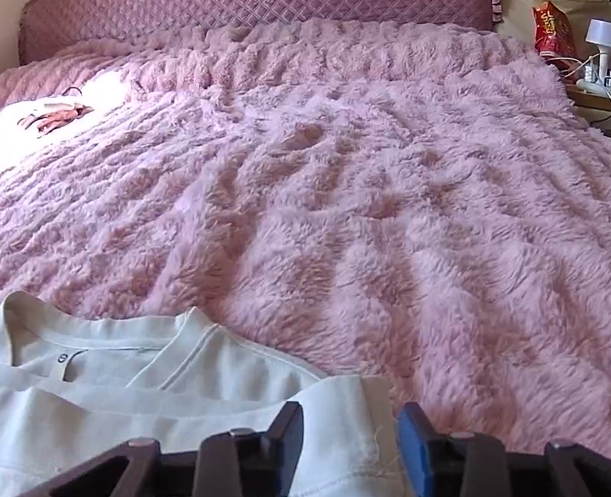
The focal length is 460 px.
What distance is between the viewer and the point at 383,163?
0.552m

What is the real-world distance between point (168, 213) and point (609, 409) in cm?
43.4

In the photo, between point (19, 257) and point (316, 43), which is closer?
point (19, 257)

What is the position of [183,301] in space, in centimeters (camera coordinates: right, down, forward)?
(-8.5, 3.6, 31.4)

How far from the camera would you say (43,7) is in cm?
169.0

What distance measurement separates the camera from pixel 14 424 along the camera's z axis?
224 millimetres

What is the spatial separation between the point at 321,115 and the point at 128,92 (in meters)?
0.784

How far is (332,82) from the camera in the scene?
3.820ft

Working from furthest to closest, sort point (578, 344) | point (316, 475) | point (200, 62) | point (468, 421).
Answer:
point (200, 62)
point (578, 344)
point (468, 421)
point (316, 475)

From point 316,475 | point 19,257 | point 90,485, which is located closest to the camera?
point 90,485

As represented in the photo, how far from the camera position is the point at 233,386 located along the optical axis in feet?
0.780

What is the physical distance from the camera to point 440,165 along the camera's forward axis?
0.532 m

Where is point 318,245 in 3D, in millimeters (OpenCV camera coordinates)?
(11, -2, 379)

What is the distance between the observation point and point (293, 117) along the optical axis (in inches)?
32.73

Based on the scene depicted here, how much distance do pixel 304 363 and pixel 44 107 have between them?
1.241 meters

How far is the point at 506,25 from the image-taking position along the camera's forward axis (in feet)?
4.698

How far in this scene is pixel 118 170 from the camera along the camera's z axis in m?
0.682

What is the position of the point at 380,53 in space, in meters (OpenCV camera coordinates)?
(0.194, -0.546, 1.192)

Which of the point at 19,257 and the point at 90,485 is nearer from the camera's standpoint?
the point at 90,485

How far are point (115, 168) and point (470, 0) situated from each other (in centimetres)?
135.5

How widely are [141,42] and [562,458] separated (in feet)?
6.325

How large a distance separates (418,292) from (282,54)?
45.32 inches

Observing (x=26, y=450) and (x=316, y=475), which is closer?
(x=316, y=475)
